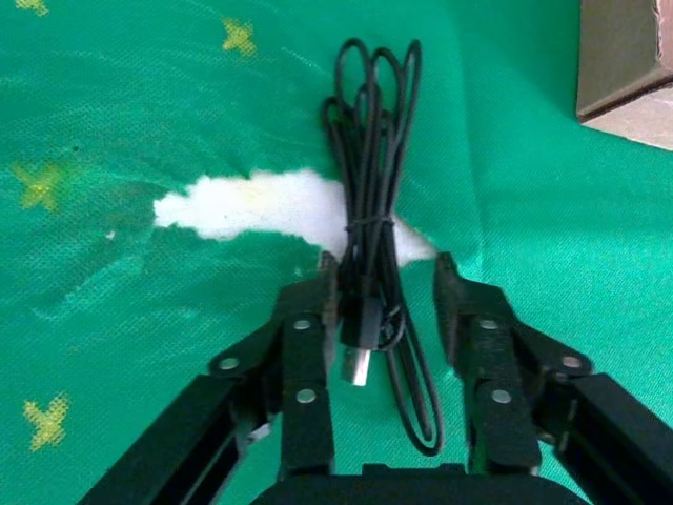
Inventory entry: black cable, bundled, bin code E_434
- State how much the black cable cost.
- I can't tell the cable's price from the photo.
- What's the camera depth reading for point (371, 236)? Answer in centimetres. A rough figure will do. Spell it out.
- Twenty-three centimetres.
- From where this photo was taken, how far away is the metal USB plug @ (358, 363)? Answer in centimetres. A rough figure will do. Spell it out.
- Twenty-four centimetres.
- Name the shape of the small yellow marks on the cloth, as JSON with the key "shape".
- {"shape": "star"}
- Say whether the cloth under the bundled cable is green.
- Yes, the cloth under the cable is green.
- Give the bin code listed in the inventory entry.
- E_434
